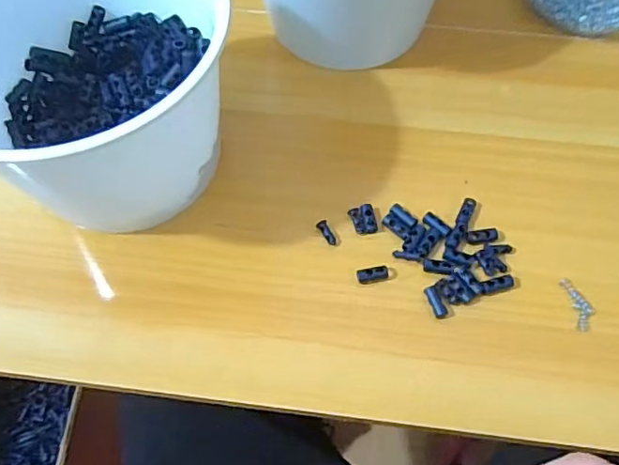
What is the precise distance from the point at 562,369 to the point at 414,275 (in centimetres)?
9.6

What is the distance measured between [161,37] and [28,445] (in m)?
0.60

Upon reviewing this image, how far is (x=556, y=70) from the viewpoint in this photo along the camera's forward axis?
41.8 centimetres

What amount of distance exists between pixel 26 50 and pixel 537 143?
34.3cm

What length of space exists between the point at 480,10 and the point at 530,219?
21.9 centimetres

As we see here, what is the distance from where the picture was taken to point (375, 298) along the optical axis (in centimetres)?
32.6

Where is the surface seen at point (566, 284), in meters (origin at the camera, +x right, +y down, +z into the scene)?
(0.152, 0.031, 0.321)

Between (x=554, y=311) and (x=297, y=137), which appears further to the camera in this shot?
(x=297, y=137)

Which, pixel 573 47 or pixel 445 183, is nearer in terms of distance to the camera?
pixel 445 183

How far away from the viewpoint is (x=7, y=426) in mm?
716

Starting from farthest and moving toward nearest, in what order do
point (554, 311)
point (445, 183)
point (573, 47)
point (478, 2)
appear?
point (478, 2), point (573, 47), point (445, 183), point (554, 311)

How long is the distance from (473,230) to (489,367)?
0.08 m

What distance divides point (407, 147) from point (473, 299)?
115 mm

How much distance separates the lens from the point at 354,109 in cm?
39.5

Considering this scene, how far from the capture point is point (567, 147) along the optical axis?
377mm

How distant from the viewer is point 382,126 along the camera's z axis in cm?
38.5

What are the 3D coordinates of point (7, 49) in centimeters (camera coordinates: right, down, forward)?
(-18.5, -11.2, 34.2)

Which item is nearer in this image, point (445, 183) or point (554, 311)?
point (554, 311)

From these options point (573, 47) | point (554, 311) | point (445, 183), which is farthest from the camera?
point (573, 47)

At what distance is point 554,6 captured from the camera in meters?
0.41

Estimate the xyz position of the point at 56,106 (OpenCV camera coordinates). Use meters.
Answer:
(-0.166, -0.082, 0.366)

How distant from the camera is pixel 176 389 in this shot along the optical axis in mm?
311

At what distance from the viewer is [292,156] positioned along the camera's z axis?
0.38 m
